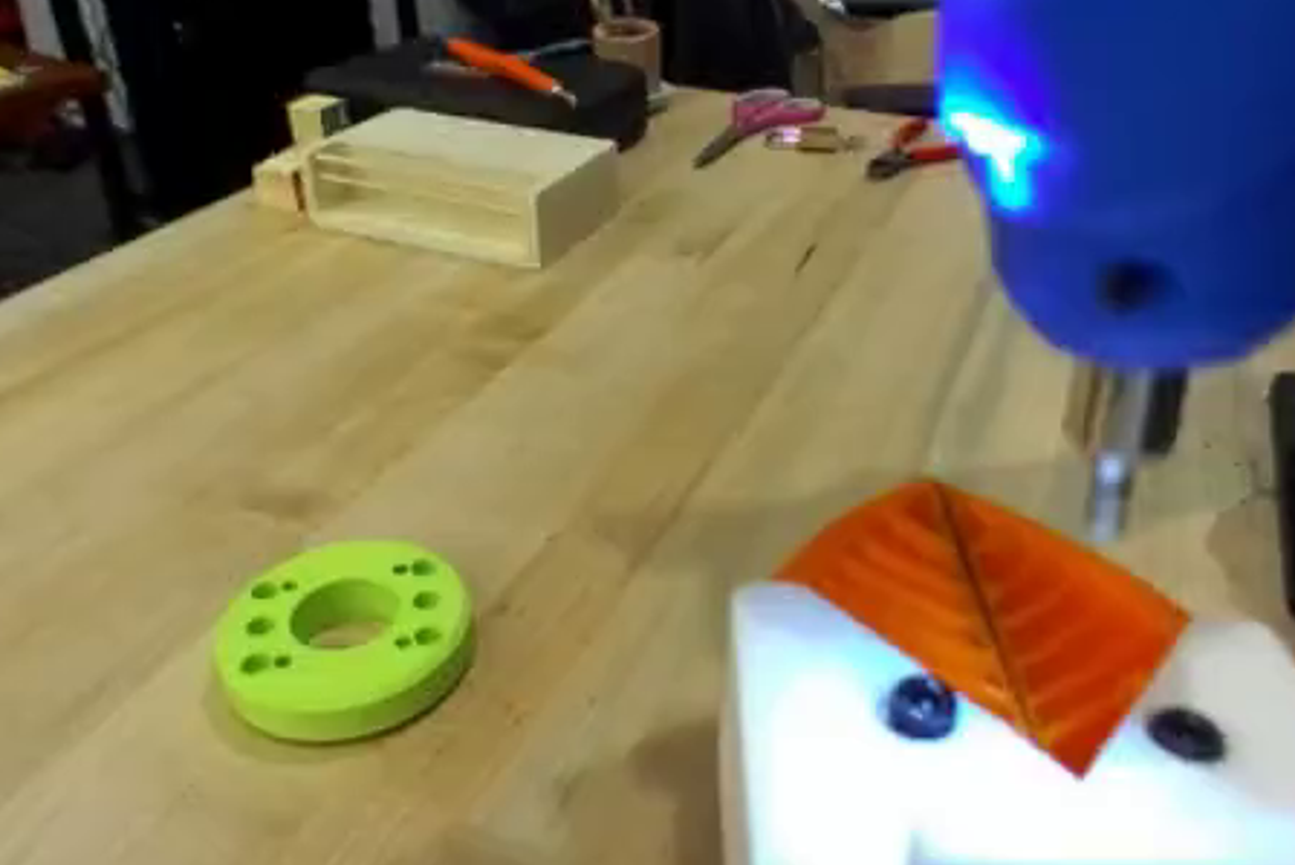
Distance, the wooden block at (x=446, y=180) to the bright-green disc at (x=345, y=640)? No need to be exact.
38 cm
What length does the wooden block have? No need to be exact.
22 cm
